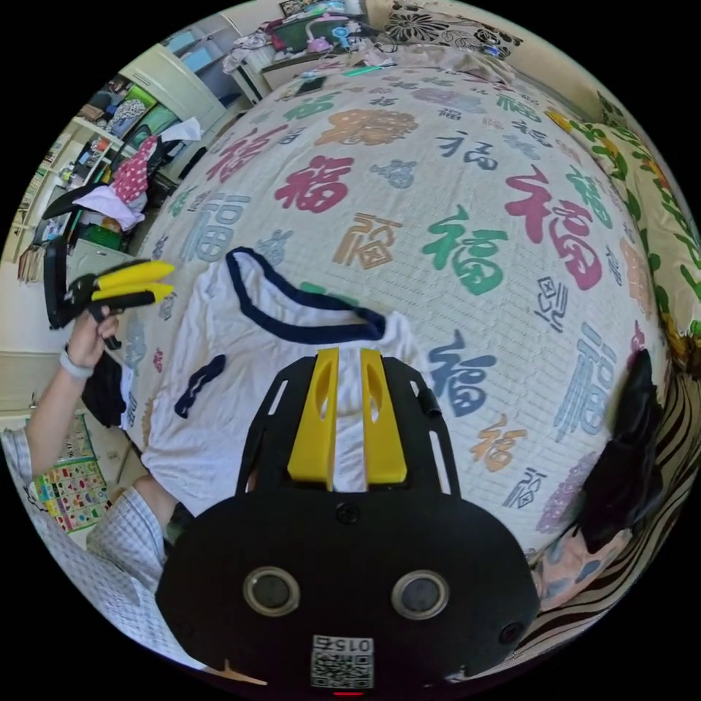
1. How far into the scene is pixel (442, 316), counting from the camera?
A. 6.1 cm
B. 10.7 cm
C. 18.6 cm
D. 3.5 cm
C. 18.6 cm
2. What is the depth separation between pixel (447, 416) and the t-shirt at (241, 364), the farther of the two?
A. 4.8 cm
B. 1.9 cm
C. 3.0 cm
A. 4.8 cm
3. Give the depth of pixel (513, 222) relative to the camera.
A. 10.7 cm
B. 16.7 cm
B. 16.7 cm
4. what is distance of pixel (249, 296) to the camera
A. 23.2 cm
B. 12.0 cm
A. 23.2 cm
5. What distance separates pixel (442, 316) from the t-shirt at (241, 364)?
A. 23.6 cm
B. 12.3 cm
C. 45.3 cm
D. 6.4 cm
A. 23.6 cm
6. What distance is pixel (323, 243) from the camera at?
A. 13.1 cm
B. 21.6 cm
B. 21.6 cm
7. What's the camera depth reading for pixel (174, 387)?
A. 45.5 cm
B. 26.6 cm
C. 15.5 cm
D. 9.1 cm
B. 26.6 cm
